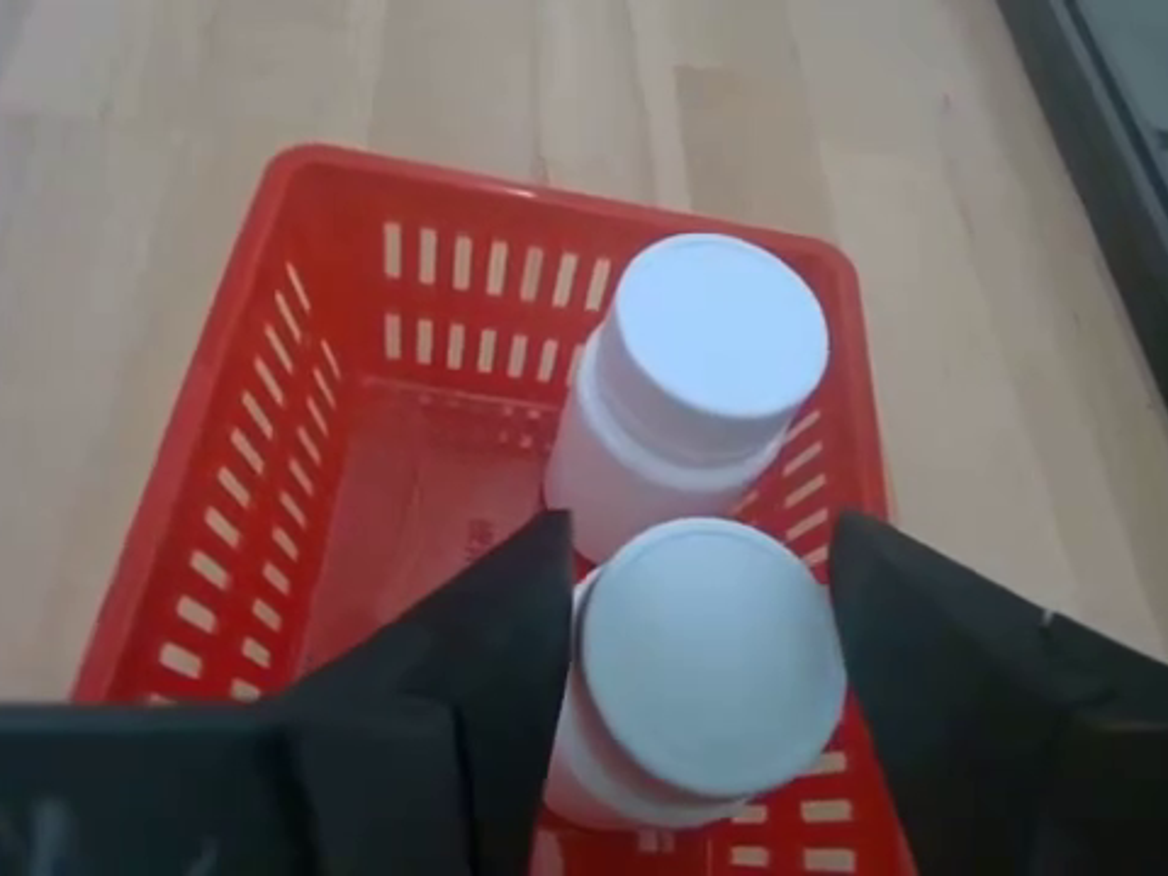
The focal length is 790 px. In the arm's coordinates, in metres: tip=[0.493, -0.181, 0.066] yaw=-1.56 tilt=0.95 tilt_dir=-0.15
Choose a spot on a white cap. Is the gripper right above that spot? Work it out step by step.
White cap: pixel (621, 638)
Where the gripper would land: (700, 571)
Offset right in the picture ~ -0.011 m
Offset up in the picture ~ -0.011 m
Picture right, in the arm's axes = (cos(yaw), sin(yaw)) = (cos(-1.56), sin(-1.56)) = (0.011, -1.000)
Picture up, in the arm's axes = (-sin(yaw), cos(yaw)) = (1.000, 0.011)
Move = offset right * picture right + offset up * picture up = -0.011 * (0.011, -1.000) + (-0.011) * (1.000, 0.011) = (-0.011, 0.011) m
New position = tip + move = (0.493, -0.181) + (-0.011, 0.011) = (0.482, -0.170) m
Distance to move = sqrt((-0.011)**2 + 0.011**2) = 0.016 m
Lined up (within 0.02 m)? 0.016 < 0.02, so yes
